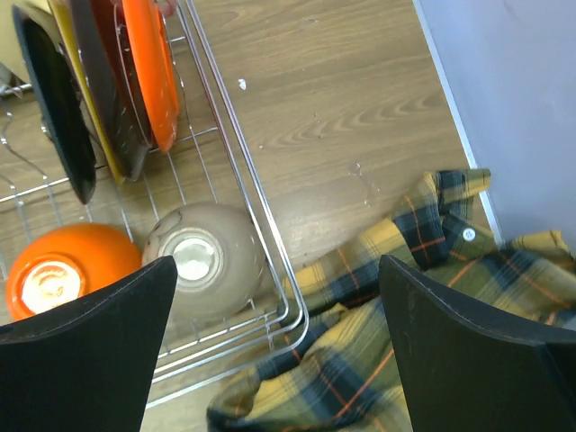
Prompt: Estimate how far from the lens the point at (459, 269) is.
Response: 31.9 centimeters

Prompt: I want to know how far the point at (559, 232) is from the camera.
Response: 33.5 centimeters

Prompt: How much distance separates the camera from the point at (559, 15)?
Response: 29.7 centimeters

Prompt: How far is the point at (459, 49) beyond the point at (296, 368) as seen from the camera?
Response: 13.6 centimeters

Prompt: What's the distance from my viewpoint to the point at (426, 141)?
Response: 39.7 centimeters

